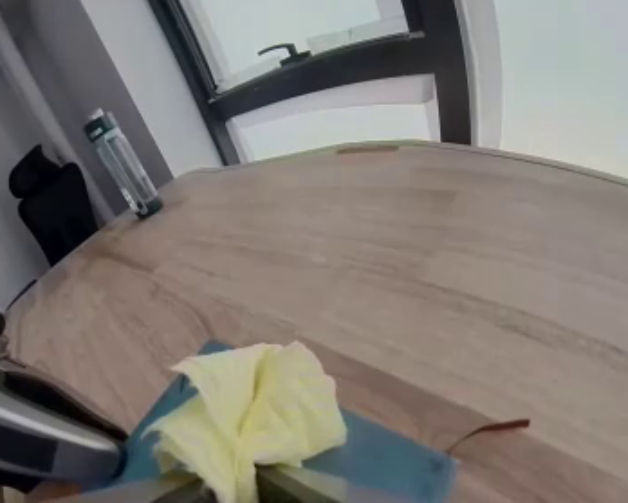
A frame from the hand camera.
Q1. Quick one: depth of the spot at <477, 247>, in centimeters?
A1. Close to 21.2 cm.

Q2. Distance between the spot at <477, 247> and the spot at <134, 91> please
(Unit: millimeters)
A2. About 1175 mm, straight-line.

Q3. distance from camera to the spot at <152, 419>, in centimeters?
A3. The camera is 11.7 cm from the spot at <152, 419>.

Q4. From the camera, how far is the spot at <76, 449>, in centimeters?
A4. 7.3 cm or so.

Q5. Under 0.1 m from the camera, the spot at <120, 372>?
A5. No

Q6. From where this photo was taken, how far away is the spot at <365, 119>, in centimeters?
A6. The spot at <365, 119> sits about 88.5 cm away.

